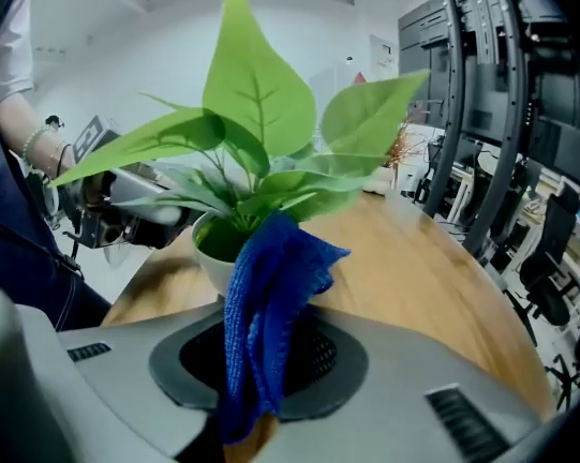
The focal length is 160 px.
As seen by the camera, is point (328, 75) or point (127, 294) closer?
point (127, 294)

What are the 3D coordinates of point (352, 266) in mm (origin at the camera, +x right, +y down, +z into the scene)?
(89, 50, 226)

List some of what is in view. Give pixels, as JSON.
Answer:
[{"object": "blue cloth", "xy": [269, 290]}, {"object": "pot", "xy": [207, 254]}]

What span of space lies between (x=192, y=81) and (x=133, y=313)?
2386 mm

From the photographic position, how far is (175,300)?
0.155 m

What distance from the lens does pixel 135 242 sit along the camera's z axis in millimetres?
160

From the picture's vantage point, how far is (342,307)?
17.4cm

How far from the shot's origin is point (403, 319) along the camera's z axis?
159 mm

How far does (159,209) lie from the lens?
0.333 feet

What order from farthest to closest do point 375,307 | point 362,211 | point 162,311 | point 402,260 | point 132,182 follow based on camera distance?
point 362,211, point 402,260, point 375,307, point 162,311, point 132,182

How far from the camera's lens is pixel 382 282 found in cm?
20.4

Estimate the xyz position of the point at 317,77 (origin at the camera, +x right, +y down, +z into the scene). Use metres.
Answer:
(0.346, -1.578, 1.290)

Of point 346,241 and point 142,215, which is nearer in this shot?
point 142,215

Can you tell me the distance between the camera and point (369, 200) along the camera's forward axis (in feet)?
1.386

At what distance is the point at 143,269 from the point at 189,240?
3.50 inches

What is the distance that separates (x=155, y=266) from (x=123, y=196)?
13.9 centimetres

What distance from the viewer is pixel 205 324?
0.066 metres

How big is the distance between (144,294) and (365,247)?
330mm
